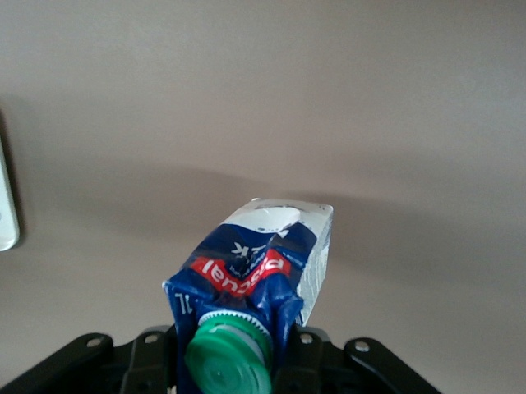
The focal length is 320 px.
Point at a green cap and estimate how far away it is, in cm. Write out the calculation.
Position in the image: (228, 353)
Edges: (186, 353), (270, 353)
Apparent span = 270 - 186 = 84 px
Real span: about 3.0 cm
Distance from the camera = focal length * real span / apparent span = 320 * 3.0 / 84 = 11.4 cm
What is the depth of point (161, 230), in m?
0.43
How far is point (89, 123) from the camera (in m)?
0.39
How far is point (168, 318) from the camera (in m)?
0.47
